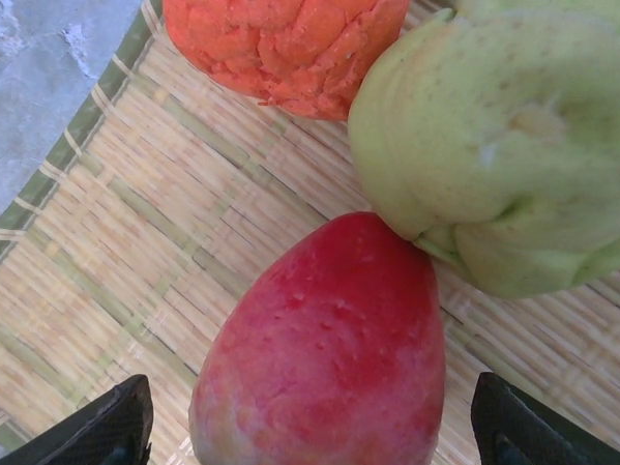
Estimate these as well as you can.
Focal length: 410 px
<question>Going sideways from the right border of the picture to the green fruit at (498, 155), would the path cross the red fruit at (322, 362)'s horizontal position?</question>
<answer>no</answer>
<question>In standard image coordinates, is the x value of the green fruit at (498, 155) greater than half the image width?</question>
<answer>yes</answer>
